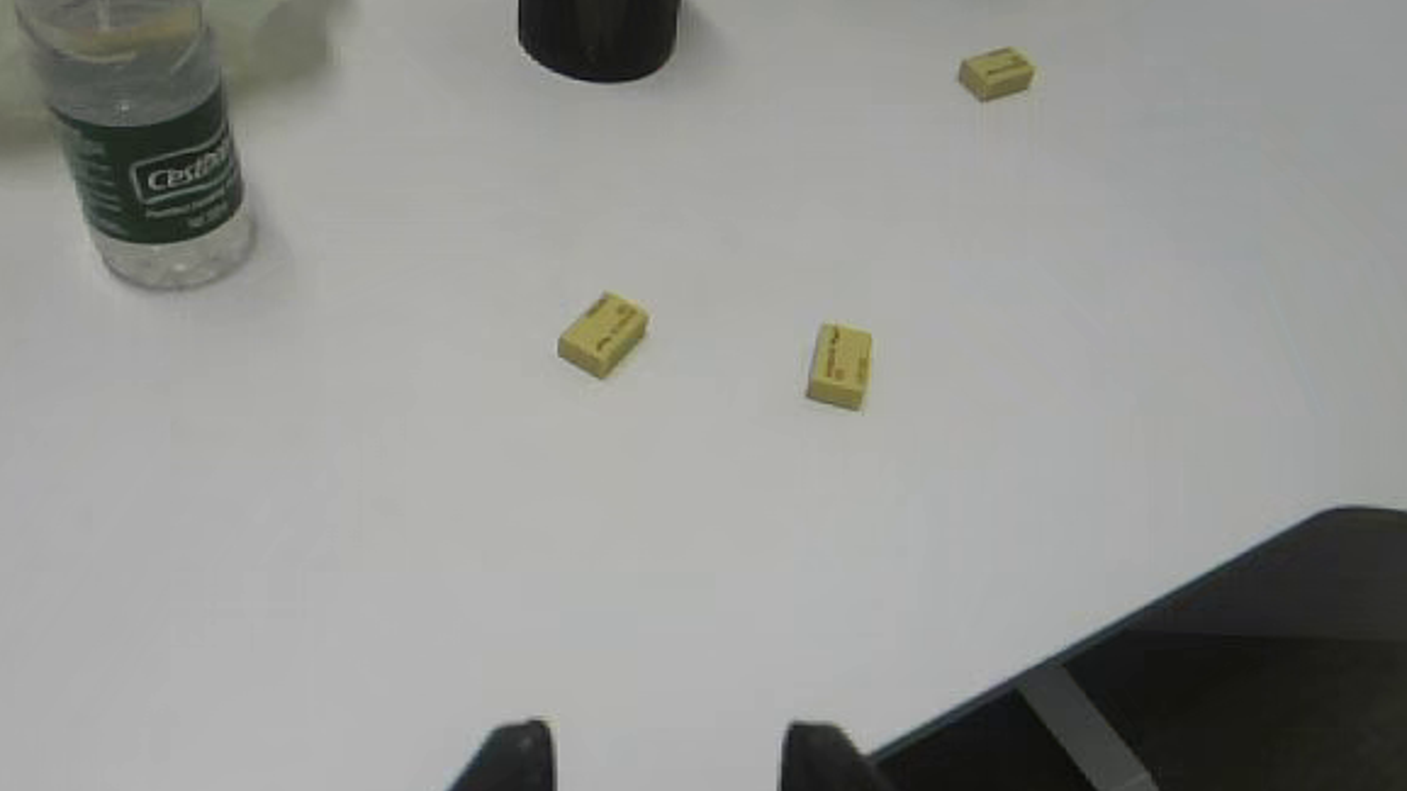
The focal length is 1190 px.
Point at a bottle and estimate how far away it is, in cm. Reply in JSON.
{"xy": [115, 27], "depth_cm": 37.8}
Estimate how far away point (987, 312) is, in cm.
50.2
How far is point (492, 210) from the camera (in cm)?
50.5
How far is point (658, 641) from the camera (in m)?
0.388
